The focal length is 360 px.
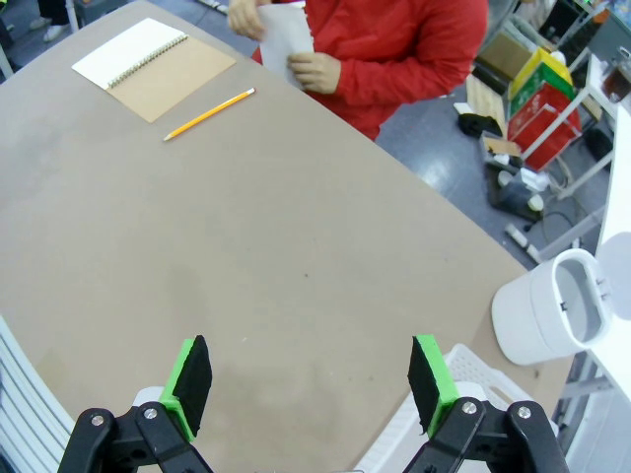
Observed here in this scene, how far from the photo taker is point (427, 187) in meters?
0.56

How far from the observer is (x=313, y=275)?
45.8 centimetres

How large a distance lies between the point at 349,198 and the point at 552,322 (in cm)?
32.7

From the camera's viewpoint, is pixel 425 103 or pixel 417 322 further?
pixel 425 103

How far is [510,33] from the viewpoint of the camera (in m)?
2.01

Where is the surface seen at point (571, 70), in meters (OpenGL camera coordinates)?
(1.876, 1.292, -1.912)

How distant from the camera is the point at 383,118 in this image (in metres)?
0.81

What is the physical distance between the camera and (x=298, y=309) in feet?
1.43

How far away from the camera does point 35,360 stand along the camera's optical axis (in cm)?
33.9

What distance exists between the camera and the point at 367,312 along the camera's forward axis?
452 millimetres

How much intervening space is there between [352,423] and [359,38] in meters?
0.66

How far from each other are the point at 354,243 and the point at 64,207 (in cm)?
42.3

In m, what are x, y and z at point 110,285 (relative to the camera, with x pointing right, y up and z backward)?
(-0.259, -0.049, -0.401)

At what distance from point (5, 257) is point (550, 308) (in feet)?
2.40

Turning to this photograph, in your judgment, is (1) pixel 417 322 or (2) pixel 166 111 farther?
(2) pixel 166 111

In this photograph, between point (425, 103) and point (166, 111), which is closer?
point (166, 111)

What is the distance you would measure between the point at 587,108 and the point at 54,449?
9.926 feet

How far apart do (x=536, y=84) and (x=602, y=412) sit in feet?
6.40

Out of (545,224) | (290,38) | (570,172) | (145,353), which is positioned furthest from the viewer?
(570,172)

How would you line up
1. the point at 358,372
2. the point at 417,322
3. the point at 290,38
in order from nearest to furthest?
the point at 358,372 → the point at 417,322 → the point at 290,38

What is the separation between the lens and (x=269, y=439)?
14.49 inches

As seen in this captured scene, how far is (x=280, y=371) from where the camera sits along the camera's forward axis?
0.40 m

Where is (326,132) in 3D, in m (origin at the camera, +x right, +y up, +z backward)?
(0.018, 0.184, -0.560)
